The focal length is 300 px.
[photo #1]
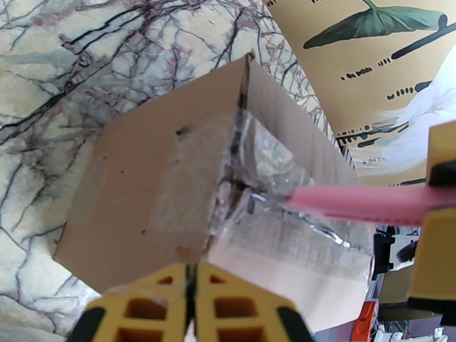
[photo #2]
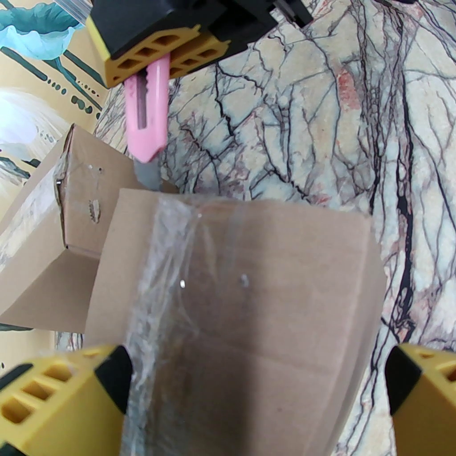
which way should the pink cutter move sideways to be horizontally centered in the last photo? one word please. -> Right.
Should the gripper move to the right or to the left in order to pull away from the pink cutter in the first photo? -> Left.
